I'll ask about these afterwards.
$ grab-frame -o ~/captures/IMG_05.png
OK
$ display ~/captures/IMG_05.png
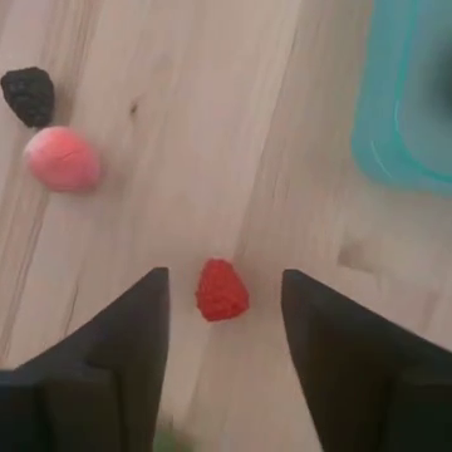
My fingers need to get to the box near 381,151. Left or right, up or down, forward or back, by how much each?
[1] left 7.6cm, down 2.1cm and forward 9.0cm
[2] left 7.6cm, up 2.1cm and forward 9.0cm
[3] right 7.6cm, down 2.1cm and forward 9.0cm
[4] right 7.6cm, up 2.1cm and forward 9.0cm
4
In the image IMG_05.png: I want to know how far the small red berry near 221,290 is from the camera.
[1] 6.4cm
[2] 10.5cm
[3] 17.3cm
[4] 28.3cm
3
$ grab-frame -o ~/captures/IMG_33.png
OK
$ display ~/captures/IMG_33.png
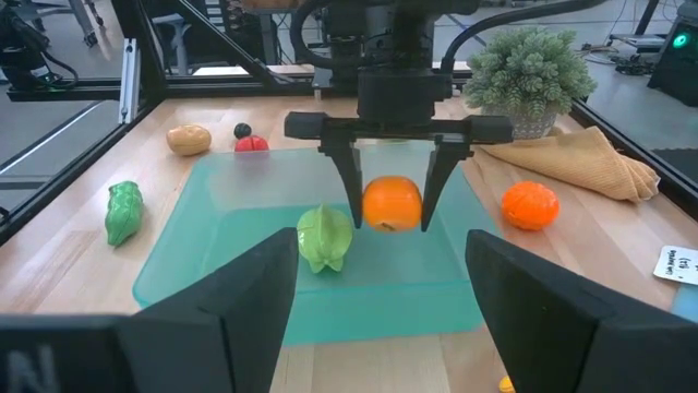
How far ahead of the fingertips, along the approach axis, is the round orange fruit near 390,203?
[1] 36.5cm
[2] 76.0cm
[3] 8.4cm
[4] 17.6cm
4
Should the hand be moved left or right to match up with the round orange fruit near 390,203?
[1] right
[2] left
1
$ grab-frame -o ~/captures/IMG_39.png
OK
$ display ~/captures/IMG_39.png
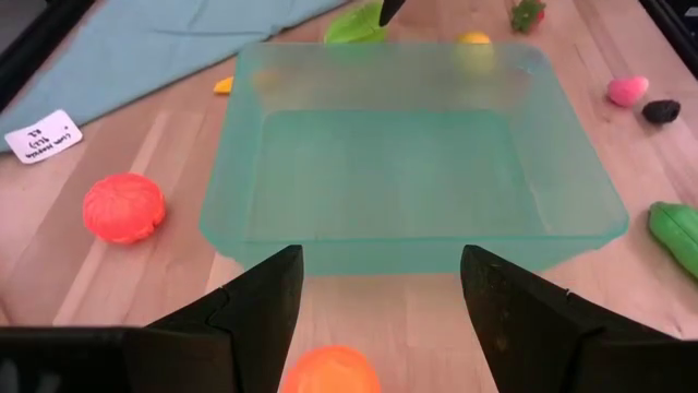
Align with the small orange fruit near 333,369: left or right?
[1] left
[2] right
1
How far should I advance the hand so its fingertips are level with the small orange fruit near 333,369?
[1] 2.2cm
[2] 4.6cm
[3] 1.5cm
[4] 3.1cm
2
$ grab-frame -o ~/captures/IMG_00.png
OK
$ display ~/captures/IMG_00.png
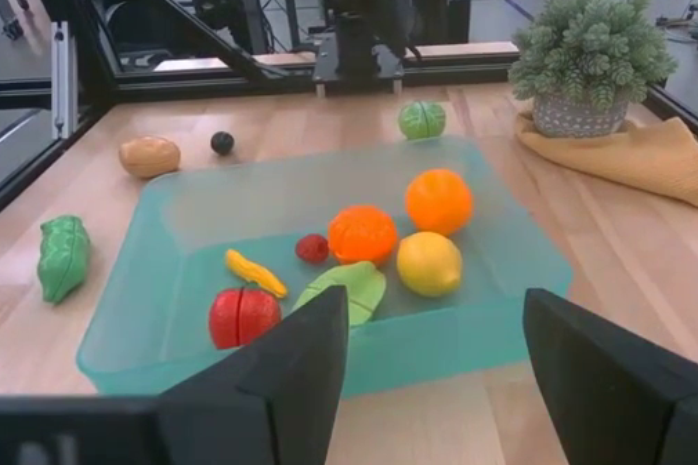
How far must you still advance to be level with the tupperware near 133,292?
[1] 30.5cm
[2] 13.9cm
2
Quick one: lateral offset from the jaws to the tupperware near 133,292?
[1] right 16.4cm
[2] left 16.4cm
2
